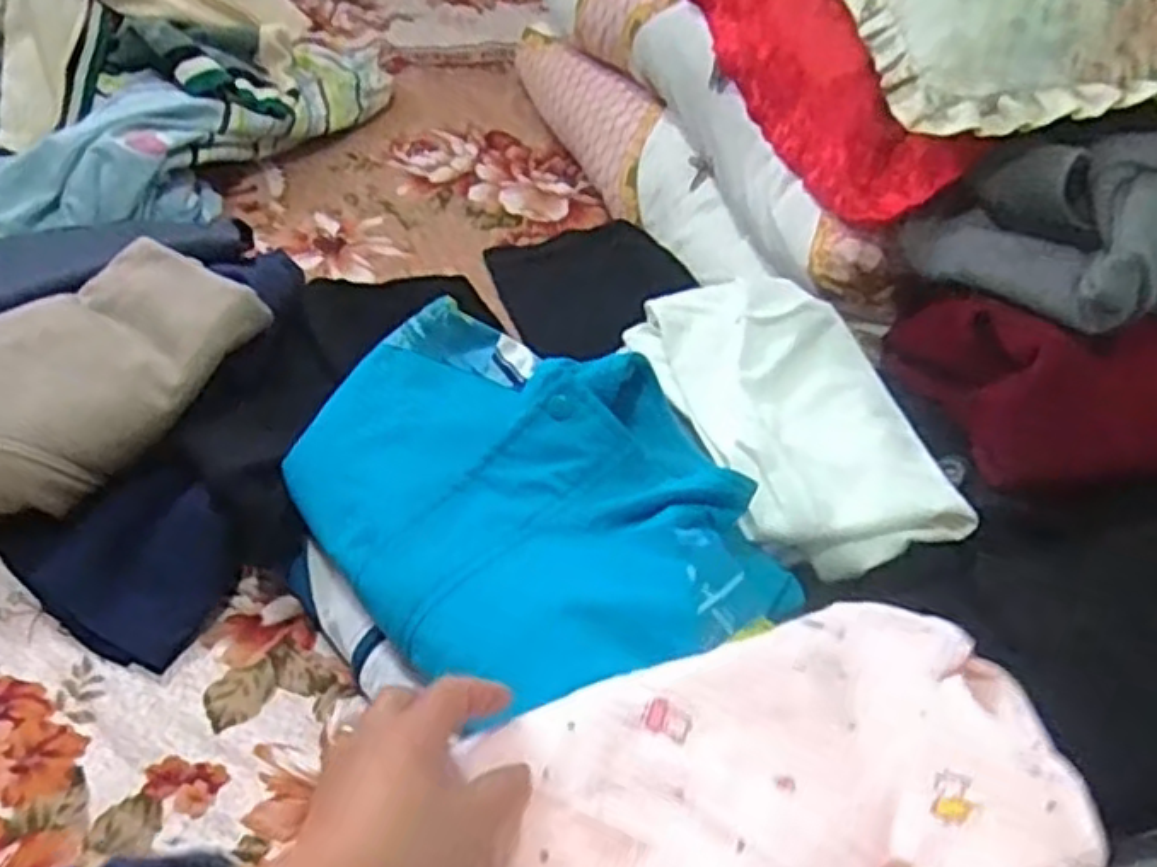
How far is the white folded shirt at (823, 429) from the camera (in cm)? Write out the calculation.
Edge pixels: (699, 287), (888, 562)
Real size ≈ 23.6 cm
Size in pixels = √((888 - 699)² + (562 - 287)²) = 334 px
Focal length ≈ 970 px
Distance from the camera = focal length · real size / size in pixels = 970 · 23.6 / 334 = 68.5 cm
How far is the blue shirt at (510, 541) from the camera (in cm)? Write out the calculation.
Edge pixels: (402, 322), (690, 656)
Real size ≈ 27.0 cm
Size in pixels = √((690 - 402)² + (656 - 322)²) = 441 px
Distance from the camera = focal length · real size / size in pixels = 970 · 27.0 / 441 = 59.4 cm
